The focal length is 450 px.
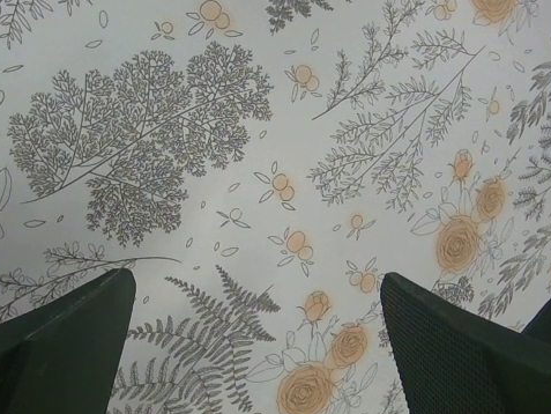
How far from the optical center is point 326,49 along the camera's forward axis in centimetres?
26.0

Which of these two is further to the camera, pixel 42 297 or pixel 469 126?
pixel 469 126

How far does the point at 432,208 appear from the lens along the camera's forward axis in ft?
1.010

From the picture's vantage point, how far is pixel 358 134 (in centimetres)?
27.6

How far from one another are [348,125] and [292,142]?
38 millimetres

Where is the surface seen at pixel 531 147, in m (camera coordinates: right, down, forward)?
(0.189, -0.044, 0.341)

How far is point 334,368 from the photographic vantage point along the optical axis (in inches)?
11.42

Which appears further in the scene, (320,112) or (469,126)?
(469,126)

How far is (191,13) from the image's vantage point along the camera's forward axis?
22.6 cm

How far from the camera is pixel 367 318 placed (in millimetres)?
296

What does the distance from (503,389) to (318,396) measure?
0.232 metres

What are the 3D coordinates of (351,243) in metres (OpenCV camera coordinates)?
(0.047, 0.023, 0.283)

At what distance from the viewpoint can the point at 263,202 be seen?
0.836 ft

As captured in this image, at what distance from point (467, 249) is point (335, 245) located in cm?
11.1

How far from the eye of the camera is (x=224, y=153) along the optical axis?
0.242 m

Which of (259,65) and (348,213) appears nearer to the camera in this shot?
(259,65)

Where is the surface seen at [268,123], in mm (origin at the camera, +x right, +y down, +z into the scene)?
(-4, -46, 250)

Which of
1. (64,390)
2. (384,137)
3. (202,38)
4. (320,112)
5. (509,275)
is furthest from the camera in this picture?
(509,275)

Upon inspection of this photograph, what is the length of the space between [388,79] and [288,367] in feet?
0.609

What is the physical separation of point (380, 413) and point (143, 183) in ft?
0.742

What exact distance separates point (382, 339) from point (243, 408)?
0.104m

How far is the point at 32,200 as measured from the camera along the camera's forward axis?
20.5 centimetres

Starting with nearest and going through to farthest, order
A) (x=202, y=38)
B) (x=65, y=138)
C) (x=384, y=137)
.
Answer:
(x=65, y=138)
(x=202, y=38)
(x=384, y=137)
